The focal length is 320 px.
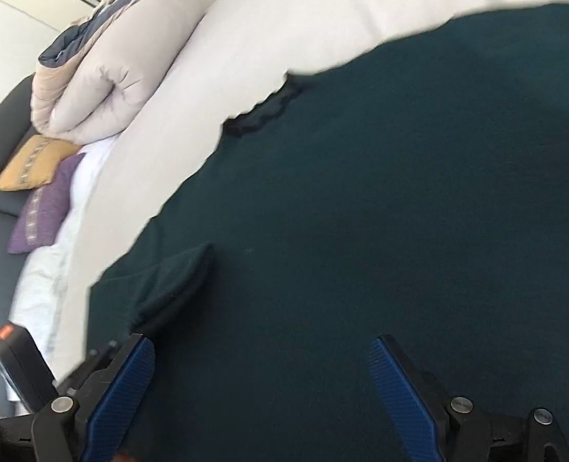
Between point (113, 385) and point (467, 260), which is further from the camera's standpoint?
point (467, 260)

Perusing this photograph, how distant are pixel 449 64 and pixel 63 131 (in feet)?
5.055

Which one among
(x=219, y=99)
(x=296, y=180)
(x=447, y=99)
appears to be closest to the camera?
(x=447, y=99)

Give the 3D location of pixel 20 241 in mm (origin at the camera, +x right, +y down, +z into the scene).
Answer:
(-1236, 23, 1129)

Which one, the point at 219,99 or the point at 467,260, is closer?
the point at 467,260

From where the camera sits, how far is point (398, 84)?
0.812ft

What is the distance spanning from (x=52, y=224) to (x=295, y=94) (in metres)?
1.126

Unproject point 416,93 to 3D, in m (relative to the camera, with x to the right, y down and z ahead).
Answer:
(0.109, -0.114, 0.231)

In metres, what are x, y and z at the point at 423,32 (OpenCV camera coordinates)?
(0.141, -0.200, 0.252)

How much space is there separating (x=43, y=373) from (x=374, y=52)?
0.425 m

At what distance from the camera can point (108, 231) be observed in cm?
63.6

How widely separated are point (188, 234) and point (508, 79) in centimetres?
36.0

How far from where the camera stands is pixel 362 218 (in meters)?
0.221

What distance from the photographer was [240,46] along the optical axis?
1.871 ft

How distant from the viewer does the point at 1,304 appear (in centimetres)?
107.4

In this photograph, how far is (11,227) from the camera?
3.947 ft

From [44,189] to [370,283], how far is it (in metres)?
1.363

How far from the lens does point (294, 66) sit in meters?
0.384

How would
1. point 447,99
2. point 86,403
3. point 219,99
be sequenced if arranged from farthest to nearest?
point 219,99 → point 447,99 → point 86,403

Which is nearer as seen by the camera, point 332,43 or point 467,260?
point 467,260

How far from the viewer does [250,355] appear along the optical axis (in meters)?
0.237

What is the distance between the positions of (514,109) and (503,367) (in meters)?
0.167

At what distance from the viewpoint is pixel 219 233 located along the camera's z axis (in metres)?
0.325
